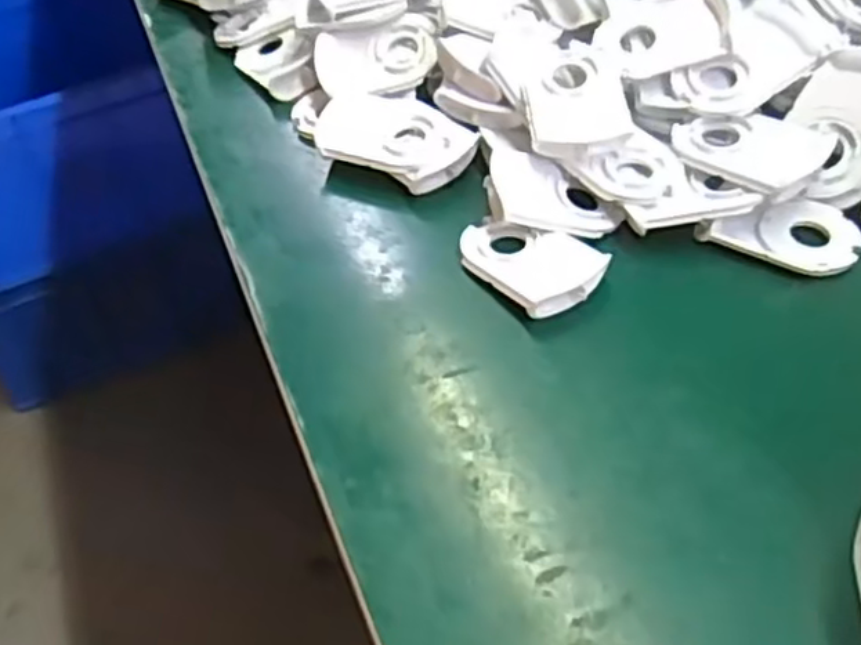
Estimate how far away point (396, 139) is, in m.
0.549
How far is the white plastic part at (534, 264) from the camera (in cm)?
49.0
